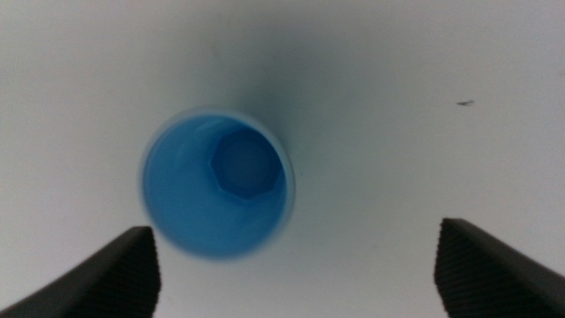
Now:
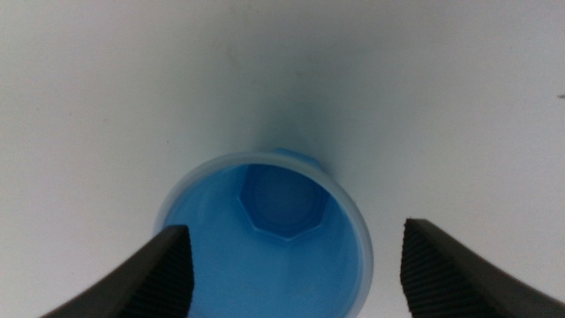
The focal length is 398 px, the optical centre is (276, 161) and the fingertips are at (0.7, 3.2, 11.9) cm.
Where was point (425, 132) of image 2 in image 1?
[356, 122]
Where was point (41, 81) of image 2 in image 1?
[60, 58]
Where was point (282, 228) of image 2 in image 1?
[242, 191]
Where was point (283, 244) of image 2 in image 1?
[240, 203]
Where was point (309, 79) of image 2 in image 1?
[273, 73]
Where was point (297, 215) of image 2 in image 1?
[255, 181]
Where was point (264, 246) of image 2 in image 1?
[225, 203]
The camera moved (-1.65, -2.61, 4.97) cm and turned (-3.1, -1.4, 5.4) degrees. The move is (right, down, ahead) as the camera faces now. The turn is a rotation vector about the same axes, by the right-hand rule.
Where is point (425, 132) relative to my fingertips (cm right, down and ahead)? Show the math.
In image 1: (356, 122)
Lens distortion: small
Corrected for the turn = (356, 122) rotated by (3.1, 1.4, -5.4) degrees = (362, 92)
Disparity in x = 362 - 425 = -63 px
Pixels from centre = 362 - 276 = 86 px
Depth = (focal length * move right - pixels from centre * move ahead) / disparity = (398 * (-1.65) - 86 * 4.97) / (-63) = (-656.7 - 427.42) / (-63) = -1084.12 / (-63) = 17.2 cm
Right of the camera = (x - centre x) * depth / focal length = (425 - 276) * 17.2 / 398 = 6.4 cm
Down from the camera = (y - centre y) * depth / focal length = (132 - 161) * 17.2 / 398 = -1.3 cm
From the fingertips = (right, down, depth) - fingertips = (6.4, -1.3, 17.2) - (0.7, 3.2, 11.9) = (5.7, -4.5, 5.3) cm
Between the fingers? no
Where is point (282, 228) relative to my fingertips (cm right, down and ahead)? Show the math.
In image 1: (242, 191)
Lens distortion: small
Corrected for the turn = (242, 191) rotated by (3.1, 1.4, -5.4) degrees = (254, 172)
Disparity in y = 172 - 228 = -56 px
Pixels from centre = 172 - 161 = 11 px
Depth = (focal length * move down - pixels from centre * move ahead) / disparity = (398 * (-2.61) - 11 * 4.97) / (-56) = (-1038.78 - 54.67) / (-56) = -1093.45 / (-56) = 19.5 cm
Right of the camera = (x - centre x) * depth / focal length = (282 - 276) * 19.5 / 398 = 0.3 cm
Down from the camera = (y - centre y) * depth / focal length = (228 - 161) * 19.5 / 398 = 3.3 cm
From the fingertips = (right, down, depth) - fingertips = (0.3, 3.3, 19.5) - (0.7, 3.2, 11.9) = (-0.4, 0.1, 7.6) cm
Between the fingers? no
